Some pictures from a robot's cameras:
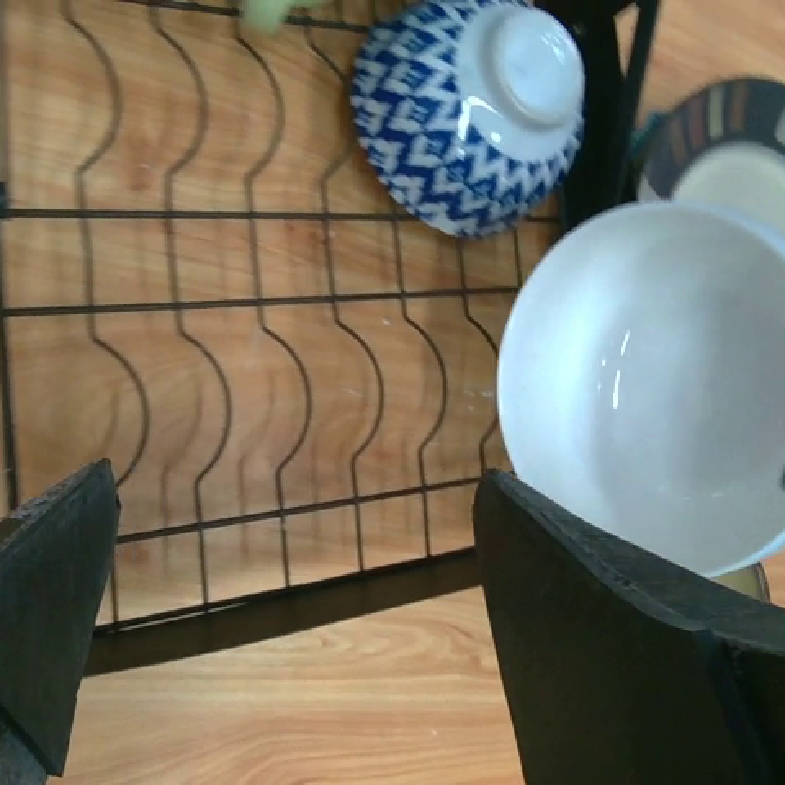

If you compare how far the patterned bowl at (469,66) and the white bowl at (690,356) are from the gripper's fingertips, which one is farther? patterned bowl
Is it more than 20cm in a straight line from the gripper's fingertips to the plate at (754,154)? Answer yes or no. Yes
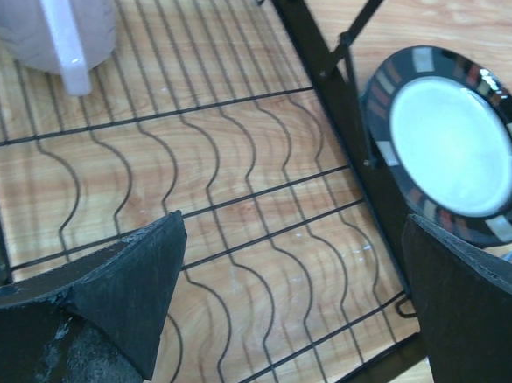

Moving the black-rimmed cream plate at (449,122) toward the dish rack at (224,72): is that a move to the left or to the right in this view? left
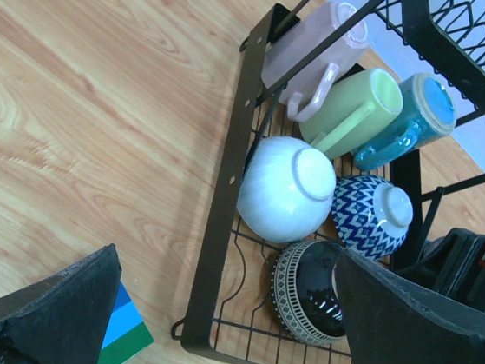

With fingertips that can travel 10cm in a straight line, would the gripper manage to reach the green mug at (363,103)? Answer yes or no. No
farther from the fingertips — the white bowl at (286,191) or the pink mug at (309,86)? pink mug
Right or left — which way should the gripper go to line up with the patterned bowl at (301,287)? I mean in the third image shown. right
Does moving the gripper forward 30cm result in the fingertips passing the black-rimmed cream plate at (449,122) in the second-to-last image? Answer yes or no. Yes
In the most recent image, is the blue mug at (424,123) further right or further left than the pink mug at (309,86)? right
